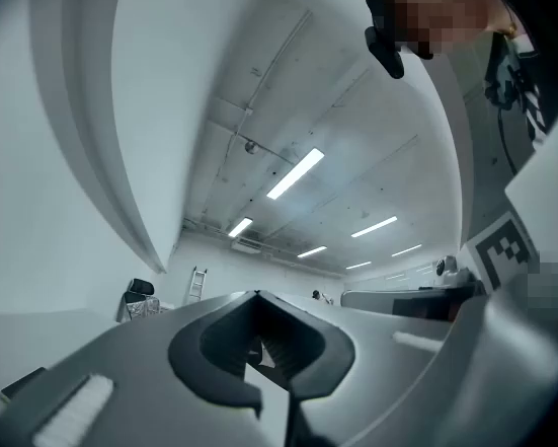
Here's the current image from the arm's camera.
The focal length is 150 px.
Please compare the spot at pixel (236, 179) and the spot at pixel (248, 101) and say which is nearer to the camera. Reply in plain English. It looks like the spot at pixel (248, 101) is nearer.
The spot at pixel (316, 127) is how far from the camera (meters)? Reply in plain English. Looks like 2.11 m.
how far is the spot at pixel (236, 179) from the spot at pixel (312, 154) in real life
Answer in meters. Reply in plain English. Close to 1.79 m.
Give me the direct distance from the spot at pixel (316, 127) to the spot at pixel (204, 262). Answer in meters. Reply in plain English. ~4.99 m
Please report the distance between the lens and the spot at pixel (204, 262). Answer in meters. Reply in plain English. Maybe 4.76 m.
